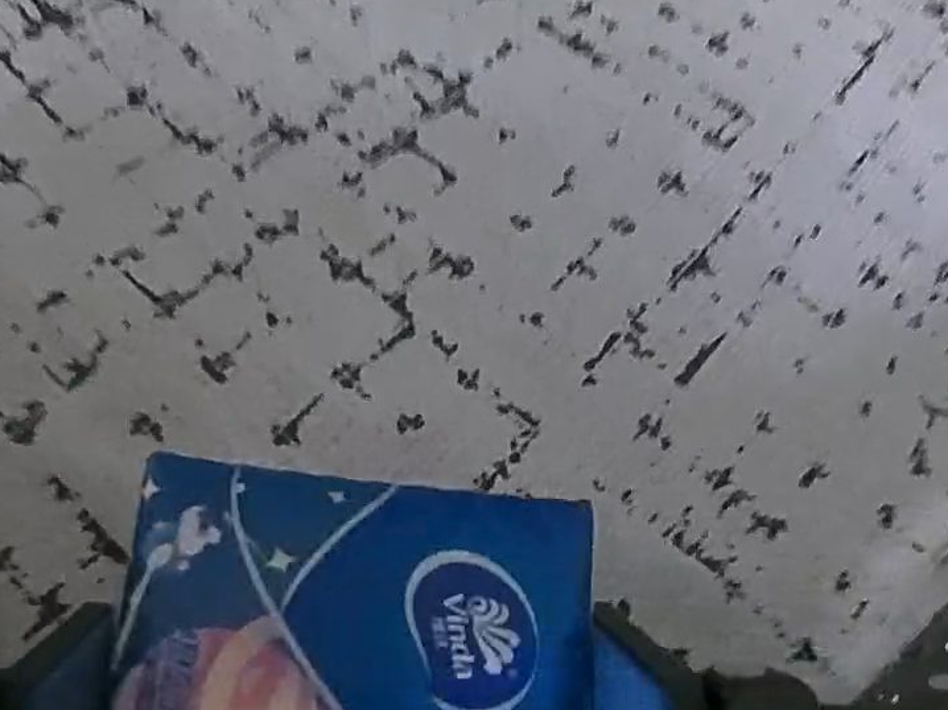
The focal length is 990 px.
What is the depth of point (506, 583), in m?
0.133
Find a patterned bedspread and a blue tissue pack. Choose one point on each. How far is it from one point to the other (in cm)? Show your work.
Patterned bedspread: pixel (432, 111), depth ≈ 25.9 cm
Blue tissue pack: pixel (322, 640), depth ≈ 12.8 cm
Difference across the image ≈ 11.2 cm
Depth difference = 25.9 - 12.8 = 13.1 cm
Straight-line distance = √(difference across the image² + depth difference²) = √(11.2² + 13.1²) = 17.2 cm
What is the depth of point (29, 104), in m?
0.249
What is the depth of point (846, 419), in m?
0.225
